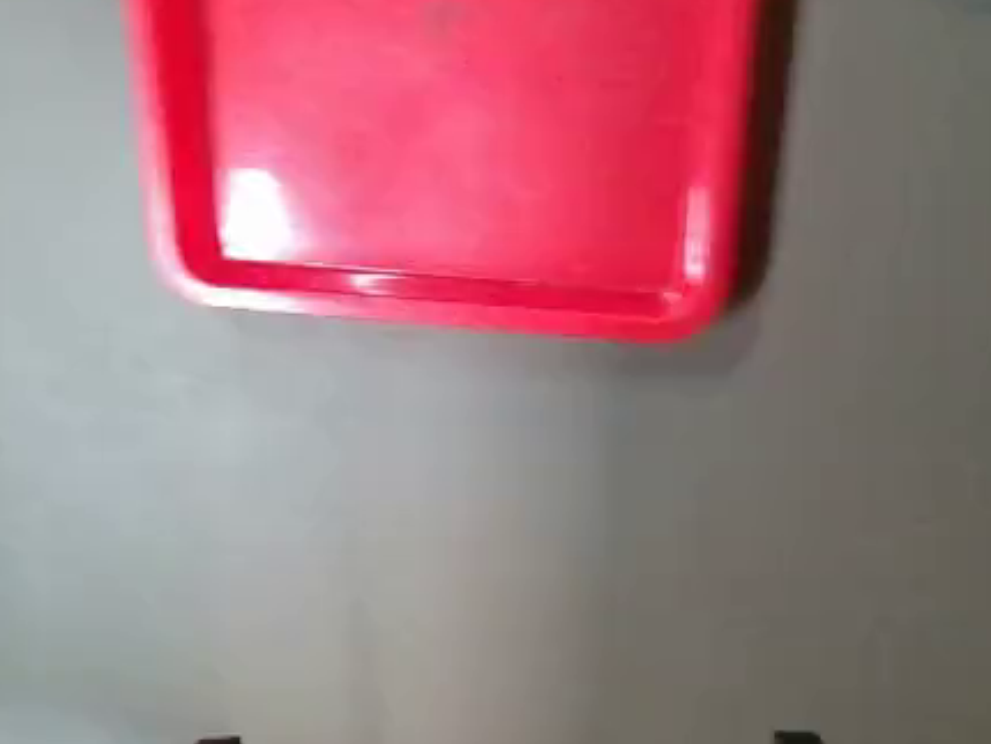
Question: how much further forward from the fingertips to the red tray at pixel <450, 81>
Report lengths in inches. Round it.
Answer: Depth-wise, along the approach, the red tray at pixel <450, 81> lies in front of the fingers by 14 in.

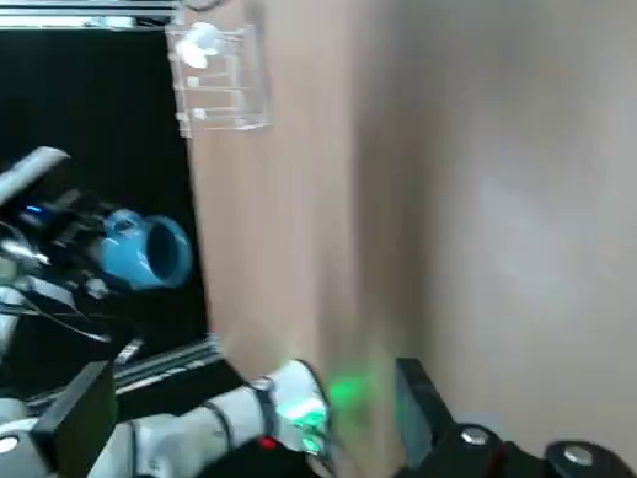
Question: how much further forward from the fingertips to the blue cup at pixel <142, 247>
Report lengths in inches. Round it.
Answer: Depth-wise, along the approach, the blue cup at pixel <142, 247> lies in front of the fingers by 12 in.

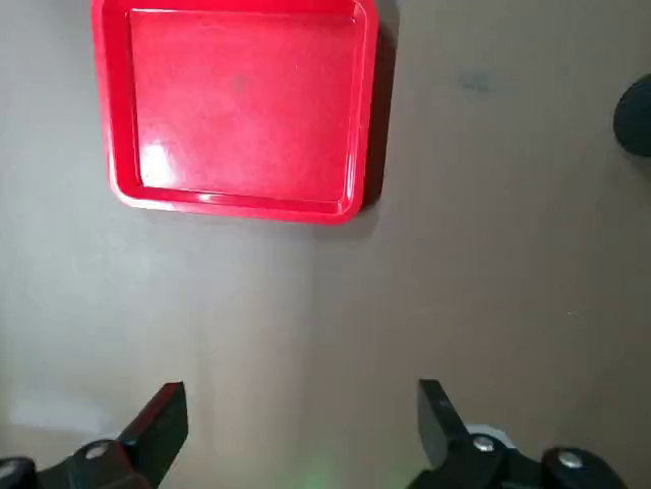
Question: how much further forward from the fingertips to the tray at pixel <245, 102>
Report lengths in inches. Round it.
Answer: Depth-wise, along the approach, the tray at pixel <245, 102> lies in front of the fingers by 14 in.

